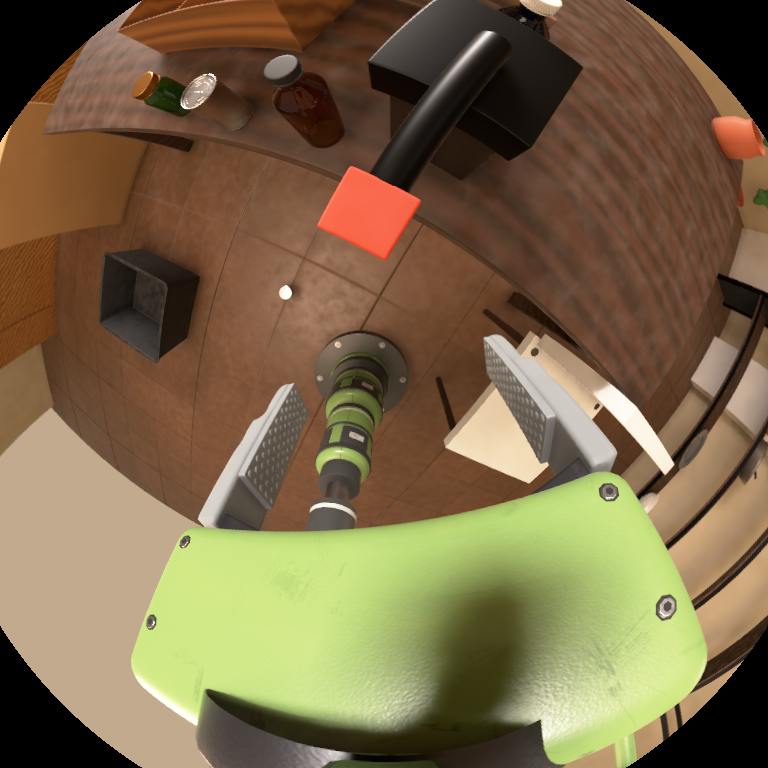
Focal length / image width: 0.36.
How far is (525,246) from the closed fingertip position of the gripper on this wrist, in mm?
294

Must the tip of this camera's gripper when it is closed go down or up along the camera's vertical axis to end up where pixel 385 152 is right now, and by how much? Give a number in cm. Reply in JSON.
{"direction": "up", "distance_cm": 12.1}

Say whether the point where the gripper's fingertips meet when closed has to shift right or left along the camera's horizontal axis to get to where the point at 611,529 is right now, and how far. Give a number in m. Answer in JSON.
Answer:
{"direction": "right", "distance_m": 0.034}

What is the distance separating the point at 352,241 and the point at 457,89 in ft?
0.37

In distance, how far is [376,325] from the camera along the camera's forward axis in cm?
113.1

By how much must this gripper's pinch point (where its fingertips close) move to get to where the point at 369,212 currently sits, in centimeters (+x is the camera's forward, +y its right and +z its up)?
(-2.1, -1.1, 8.8)

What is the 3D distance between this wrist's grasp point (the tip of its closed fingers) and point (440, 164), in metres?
0.28

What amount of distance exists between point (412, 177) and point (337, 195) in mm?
42

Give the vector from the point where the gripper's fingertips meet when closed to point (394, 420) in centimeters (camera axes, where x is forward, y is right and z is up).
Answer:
(121.5, 4.9, -18.6)

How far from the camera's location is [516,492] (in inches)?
64.85

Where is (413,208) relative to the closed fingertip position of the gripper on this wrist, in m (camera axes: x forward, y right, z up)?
(-0.023, 0.012, 0.089)

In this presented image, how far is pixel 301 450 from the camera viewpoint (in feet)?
4.87

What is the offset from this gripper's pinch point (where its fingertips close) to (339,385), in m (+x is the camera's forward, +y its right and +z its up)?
(0.818, -0.161, -0.009)

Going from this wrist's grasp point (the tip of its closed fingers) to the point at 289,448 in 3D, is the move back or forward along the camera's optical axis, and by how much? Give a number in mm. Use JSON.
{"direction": "back", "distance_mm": 21}

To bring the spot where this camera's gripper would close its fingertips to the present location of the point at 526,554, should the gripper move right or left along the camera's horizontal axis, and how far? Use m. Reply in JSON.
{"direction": "right", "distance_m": 0.019}

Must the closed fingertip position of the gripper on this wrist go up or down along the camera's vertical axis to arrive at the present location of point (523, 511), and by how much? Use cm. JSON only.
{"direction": "down", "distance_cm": 2.5}

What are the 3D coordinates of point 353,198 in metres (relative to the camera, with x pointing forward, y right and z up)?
(0.121, -0.016, 0.098)

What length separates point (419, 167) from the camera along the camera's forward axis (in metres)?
0.12

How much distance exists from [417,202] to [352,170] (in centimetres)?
3.9

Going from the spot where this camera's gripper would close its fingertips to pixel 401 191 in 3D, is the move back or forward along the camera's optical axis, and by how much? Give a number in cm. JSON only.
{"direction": "back", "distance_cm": 2.8}
